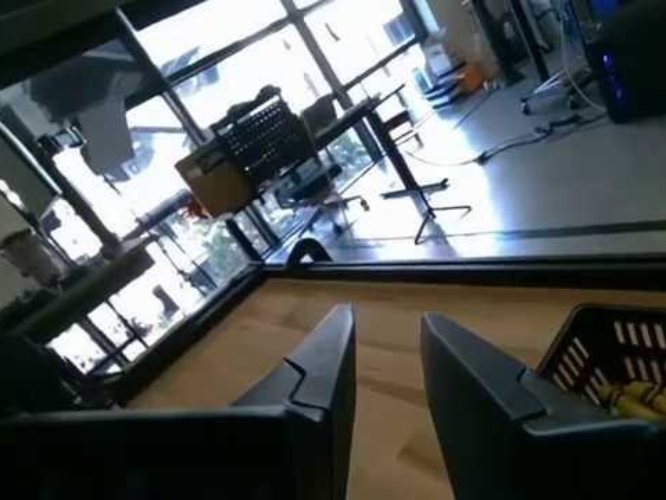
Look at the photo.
What's the camera's distance to point column 626, row 390 (feet)? Digits only.
0.7
Is it point column 468, row 99 or point column 525, row 92 that's closer to the camera?
point column 525, row 92
Find the distance between point column 453, row 342 and the camera. Report lengths in feet. Digits only.
0.3
